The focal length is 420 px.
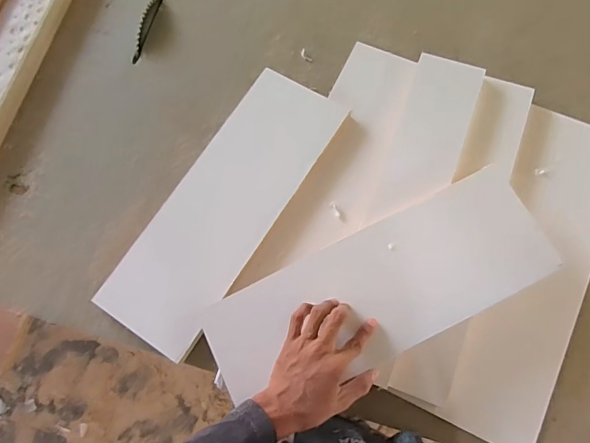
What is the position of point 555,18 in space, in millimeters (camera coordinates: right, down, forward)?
(437, -341, 720)

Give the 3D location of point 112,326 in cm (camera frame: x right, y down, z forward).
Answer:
(-26.3, 15.2, 60.2)

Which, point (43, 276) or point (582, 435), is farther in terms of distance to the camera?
point (43, 276)

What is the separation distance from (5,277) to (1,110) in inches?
10.81

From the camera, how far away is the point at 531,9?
0.72 metres

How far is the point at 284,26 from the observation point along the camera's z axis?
72.6 cm

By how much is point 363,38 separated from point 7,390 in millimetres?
1435

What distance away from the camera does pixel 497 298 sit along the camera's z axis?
0.54 meters

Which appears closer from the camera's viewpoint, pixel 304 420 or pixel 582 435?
pixel 304 420

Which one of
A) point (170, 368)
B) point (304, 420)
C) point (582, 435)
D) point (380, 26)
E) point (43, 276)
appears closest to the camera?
point (304, 420)

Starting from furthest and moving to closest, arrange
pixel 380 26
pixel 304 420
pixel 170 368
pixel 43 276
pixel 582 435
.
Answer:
pixel 170 368
pixel 380 26
pixel 43 276
pixel 582 435
pixel 304 420

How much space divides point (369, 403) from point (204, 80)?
56.4 cm

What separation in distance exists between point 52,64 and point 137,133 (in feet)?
0.67

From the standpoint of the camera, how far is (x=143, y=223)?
642 millimetres

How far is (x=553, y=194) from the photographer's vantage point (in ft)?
2.03

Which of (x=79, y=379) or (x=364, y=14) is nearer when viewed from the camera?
(x=364, y=14)

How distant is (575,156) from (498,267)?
0.24 m

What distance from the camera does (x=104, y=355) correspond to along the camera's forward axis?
4.374 ft

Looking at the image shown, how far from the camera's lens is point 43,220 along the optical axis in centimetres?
64.8

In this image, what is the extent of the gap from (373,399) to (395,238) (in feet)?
0.71

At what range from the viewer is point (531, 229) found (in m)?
0.54

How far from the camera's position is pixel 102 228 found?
2.105 ft

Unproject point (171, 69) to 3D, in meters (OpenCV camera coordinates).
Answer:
(-0.210, -0.258, 0.722)
